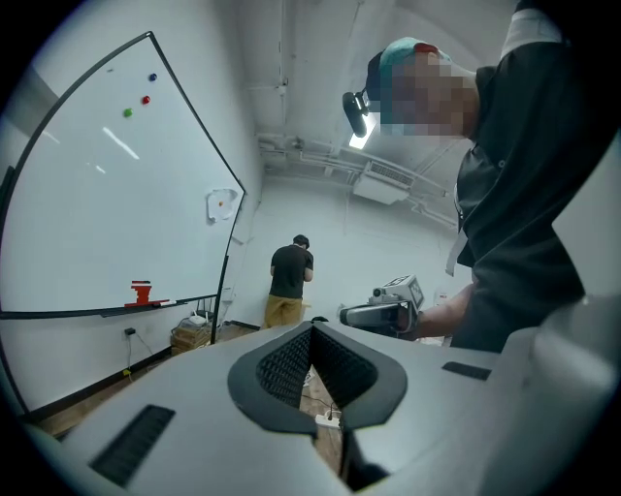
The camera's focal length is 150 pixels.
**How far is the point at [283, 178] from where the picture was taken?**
299 centimeters.

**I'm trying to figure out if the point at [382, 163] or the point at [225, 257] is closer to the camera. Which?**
The point at [225, 257].

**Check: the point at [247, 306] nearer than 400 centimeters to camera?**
Yes.

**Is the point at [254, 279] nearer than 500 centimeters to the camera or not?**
Yes.

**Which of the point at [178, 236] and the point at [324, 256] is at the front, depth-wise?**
The point at [178, 236].

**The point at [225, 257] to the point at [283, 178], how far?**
249 centimeters.

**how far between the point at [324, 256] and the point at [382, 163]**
196 centimeters.

